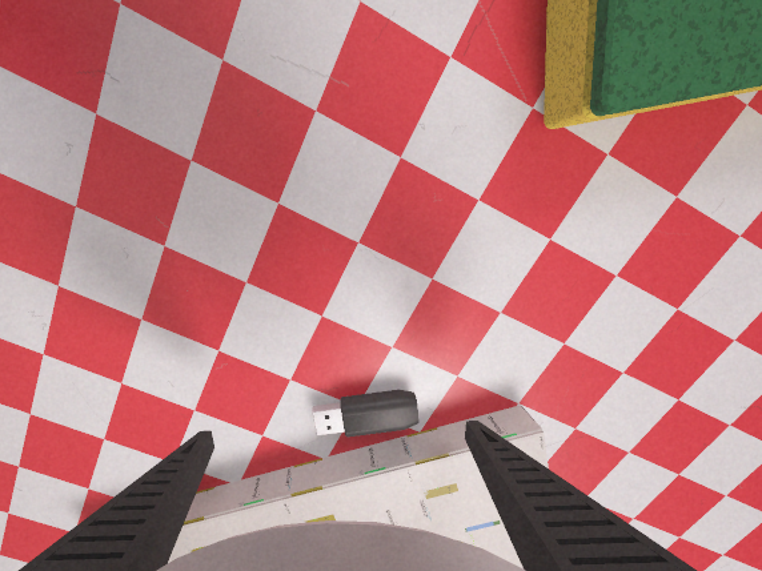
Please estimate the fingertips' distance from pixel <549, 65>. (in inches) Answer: About 5 inches
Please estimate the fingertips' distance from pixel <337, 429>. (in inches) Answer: About 1 inch
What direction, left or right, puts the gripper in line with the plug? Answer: Right
